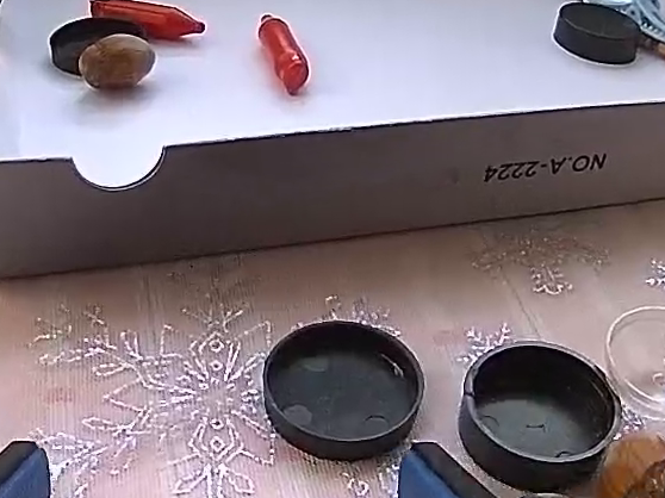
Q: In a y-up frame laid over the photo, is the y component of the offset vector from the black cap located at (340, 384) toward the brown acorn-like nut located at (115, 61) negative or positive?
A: Positive.
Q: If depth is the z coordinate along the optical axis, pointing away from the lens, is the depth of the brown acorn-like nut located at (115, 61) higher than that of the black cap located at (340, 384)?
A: Yes.
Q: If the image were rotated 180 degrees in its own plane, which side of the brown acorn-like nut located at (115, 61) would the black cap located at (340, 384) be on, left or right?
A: Left.
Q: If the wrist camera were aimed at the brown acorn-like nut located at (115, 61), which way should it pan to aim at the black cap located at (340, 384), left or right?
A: Right.
